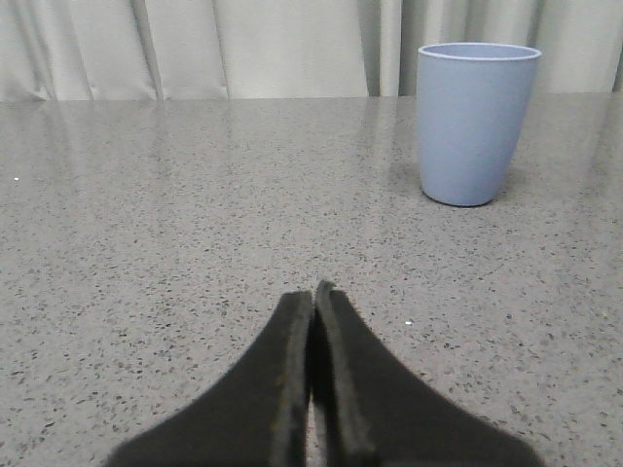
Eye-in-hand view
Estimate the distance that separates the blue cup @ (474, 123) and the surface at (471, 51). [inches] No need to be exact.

3

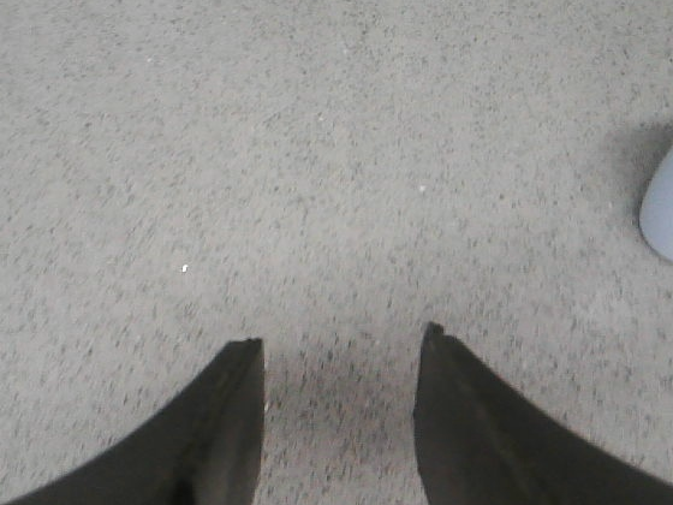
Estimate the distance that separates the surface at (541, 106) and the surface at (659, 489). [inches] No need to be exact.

14

